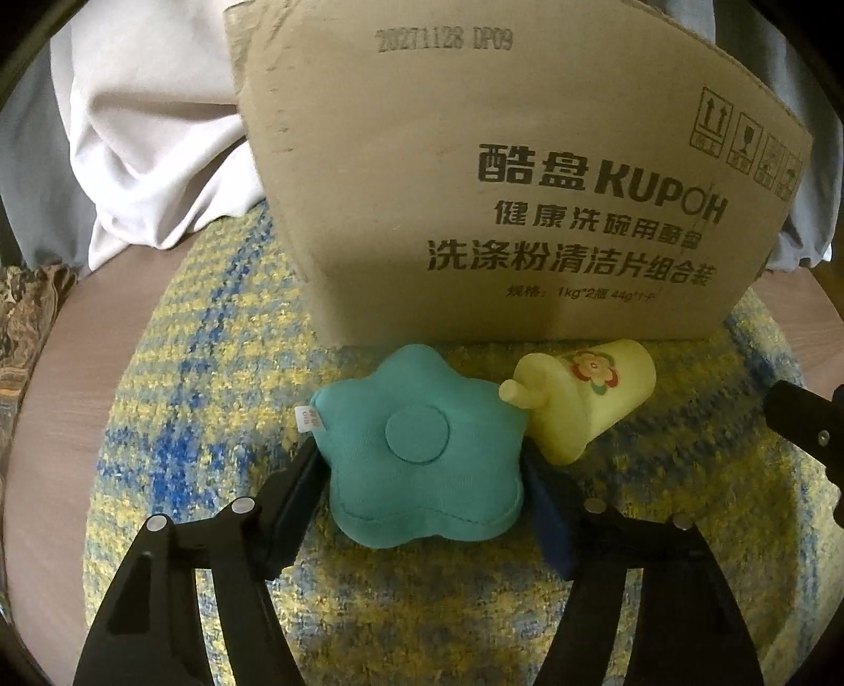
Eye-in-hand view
**Question:** I'm curious how wide the teal flower-shaped toy at x=420, y=444 is. Reply in plain English.
**Answer:** That'd be about 66 millimetres.

**Question:** distance from camera to the cardboard box at x=470, y=170? Reply in plain English.
**Answer:** The cardboard box at x=470, y=170 sits about 81 millimetres away.

